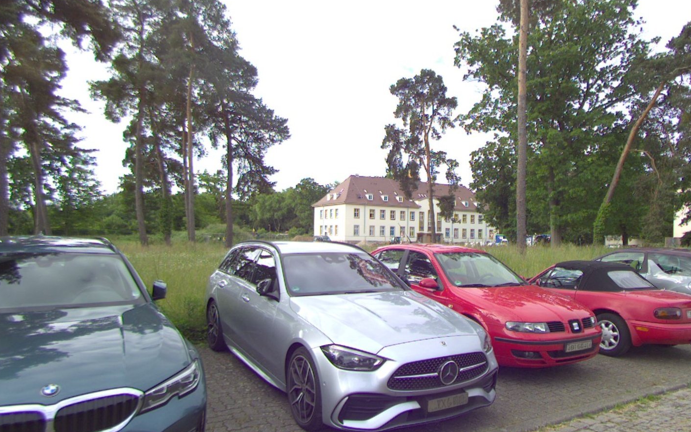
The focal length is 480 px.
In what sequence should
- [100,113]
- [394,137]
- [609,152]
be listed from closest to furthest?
[100,113] → [609,152] → [394,137]

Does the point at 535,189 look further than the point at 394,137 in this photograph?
No

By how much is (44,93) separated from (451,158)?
5154cm

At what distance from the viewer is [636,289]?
6.54 m

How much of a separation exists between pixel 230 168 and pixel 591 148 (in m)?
34.7

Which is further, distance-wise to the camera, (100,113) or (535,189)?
(535,189)

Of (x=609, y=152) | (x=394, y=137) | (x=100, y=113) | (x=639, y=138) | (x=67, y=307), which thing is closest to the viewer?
(x=67, y=307)

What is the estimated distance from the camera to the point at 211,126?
4449 cm

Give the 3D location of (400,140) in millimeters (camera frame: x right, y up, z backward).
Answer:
(6831, 8815, -58974)

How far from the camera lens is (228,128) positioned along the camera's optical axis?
45.3m

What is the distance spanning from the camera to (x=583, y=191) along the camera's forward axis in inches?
1819

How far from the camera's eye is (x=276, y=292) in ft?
15.4

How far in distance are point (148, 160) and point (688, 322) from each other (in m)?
54.4

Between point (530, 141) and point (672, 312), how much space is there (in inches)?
1690

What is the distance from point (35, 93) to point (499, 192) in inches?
2756

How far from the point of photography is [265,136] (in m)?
50.6

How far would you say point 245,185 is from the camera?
50436mm

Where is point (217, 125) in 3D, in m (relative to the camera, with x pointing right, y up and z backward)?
(-11.57, 7.86, -44.84)

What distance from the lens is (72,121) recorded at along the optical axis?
161 feet

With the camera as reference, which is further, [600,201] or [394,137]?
[394,137]

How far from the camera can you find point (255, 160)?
49362 mm

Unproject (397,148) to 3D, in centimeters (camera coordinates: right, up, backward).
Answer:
(655, 801, -5968)

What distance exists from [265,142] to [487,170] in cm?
3674
